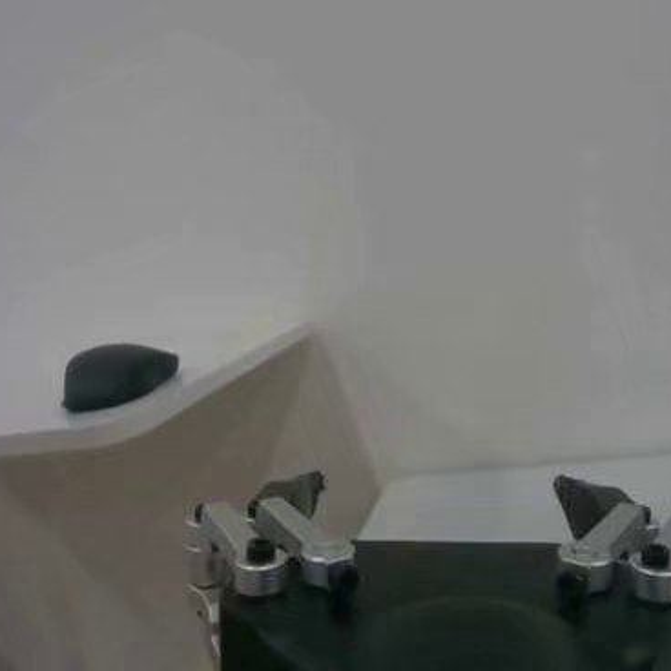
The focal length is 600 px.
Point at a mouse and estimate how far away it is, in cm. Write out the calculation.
Location: (117, 372)
Edge pixels: (64, 385), (177, 362)
Apparent size = sqrt((177 - 64)^2 + (385 - 362)^2) = 115 px
Physical size: about 8.6 cm
Distance = focal length * physical size / apparent size = 600 * 8.6 / 115 = 44.9 cm
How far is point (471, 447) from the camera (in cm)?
70.6
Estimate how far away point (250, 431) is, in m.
0.756
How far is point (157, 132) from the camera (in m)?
0.685
